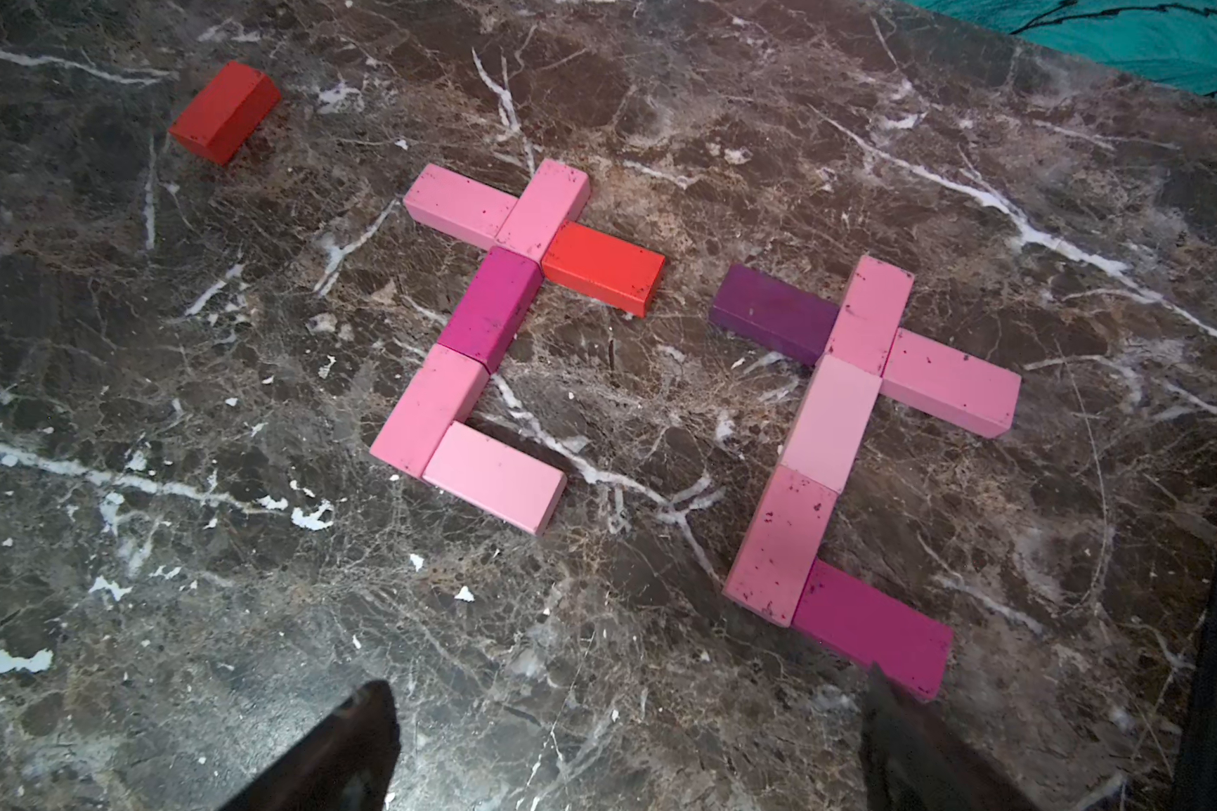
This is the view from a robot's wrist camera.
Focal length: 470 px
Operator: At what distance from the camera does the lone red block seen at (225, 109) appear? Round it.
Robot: 29 centimeters or so.
